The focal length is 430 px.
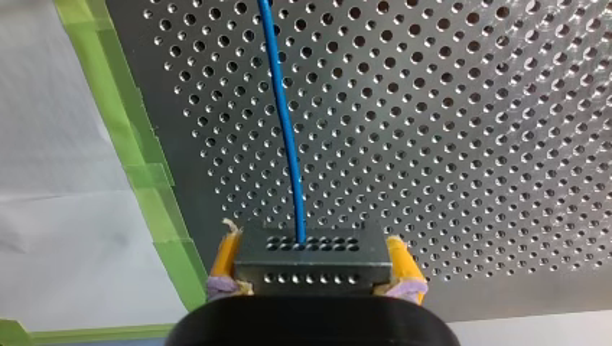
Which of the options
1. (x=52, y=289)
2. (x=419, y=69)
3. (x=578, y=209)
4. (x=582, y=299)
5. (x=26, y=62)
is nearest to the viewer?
(x=419, y=69)

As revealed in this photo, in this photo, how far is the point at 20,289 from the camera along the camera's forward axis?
52.6 centimetres

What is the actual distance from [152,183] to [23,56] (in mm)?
146

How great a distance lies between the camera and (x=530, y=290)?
443 millimetres

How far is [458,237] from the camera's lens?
0.417m

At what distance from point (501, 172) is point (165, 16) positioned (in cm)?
29.8

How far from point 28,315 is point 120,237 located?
0.216 m

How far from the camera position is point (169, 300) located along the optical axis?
505mm

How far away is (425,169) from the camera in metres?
0.380

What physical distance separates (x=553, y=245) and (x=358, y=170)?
20.0 centimetres

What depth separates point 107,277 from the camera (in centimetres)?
49.3

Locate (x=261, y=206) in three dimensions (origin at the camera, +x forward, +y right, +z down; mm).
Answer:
(413, -44, 21)

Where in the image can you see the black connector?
(311, 255)

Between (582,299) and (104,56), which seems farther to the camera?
(582,299)

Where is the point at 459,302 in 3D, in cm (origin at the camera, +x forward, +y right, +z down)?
(46.0, 16.1, 12.4)

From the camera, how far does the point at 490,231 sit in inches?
16.01

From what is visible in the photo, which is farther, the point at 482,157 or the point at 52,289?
the point at 52,289

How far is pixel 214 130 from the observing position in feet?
1.225
